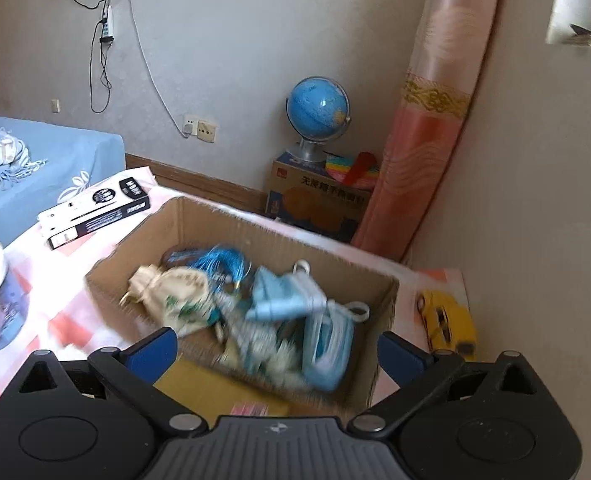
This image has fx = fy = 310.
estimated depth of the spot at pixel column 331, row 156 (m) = 1.087
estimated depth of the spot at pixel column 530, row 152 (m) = 0.296
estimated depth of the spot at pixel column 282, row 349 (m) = 0.245
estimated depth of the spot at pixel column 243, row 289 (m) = 0.290
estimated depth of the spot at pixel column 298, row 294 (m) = 0.227
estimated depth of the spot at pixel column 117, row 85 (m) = 1.216
